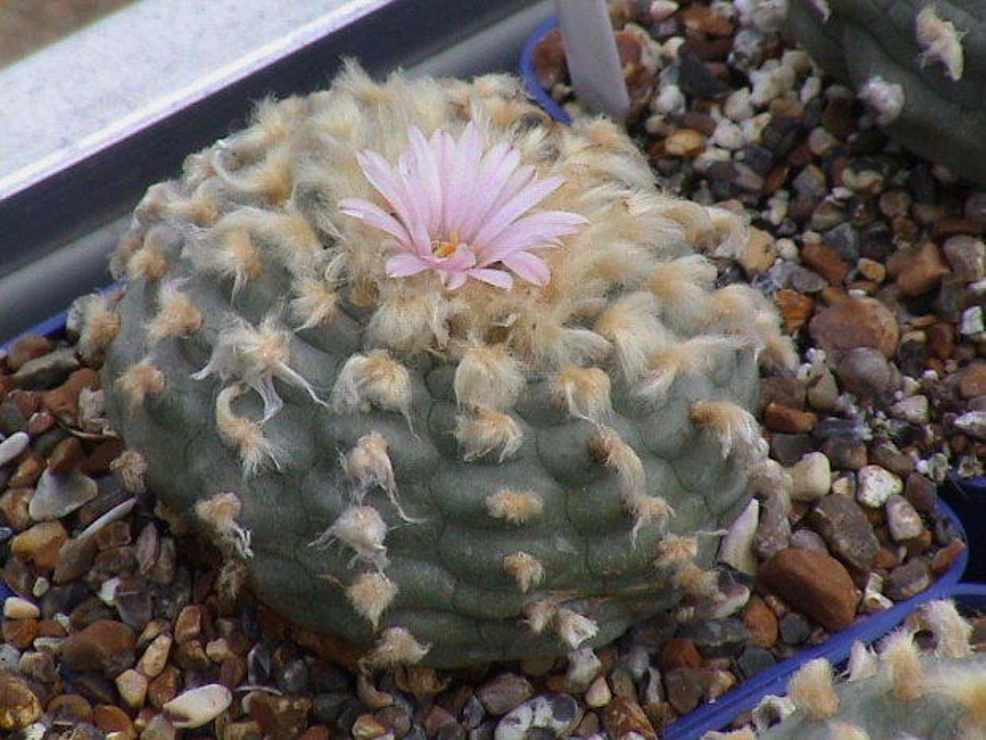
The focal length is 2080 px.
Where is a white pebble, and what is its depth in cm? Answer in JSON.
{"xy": [197, 705], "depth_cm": 23.8}
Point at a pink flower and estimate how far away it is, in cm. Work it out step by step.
Location: (460, 212)
Opposite edges: (342, 199), (574, 231)
Apparent size = sqrt((574 - 342)^2 + (231 - 199)^2) = 234 px
Actual size: about 2.5 cm
Depth = focal length * actual size / apparent size = 2080 * 2.5 / 234 = 22.2 cm
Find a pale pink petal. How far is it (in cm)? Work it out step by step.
Location: (461, 180)
Opposite edges: (452, 229), (473, 123)
Apparent size = sqrt((473 - 452)^2 + (229 - 123)^2) = 108 px
Actual size: about 1.1 cm
Depth = focal length * actual size / apparent size = 2080 * 1.1 / 108 = 21.2 cm
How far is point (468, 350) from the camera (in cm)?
21.1
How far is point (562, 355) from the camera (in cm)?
21.4
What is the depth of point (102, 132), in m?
0.293
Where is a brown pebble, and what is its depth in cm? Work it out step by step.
Location: (811, 586)
Opposite edges: (767, 560), (854, 610)
Apparent size = sqrt((854 - 767)^2 + (610 - 560)^2) = 100 px
Actual size: about 1.2 cm
Depth = focal length * actual size / apparent size = 2080 * 1.2 / 100 = 25.0 cm
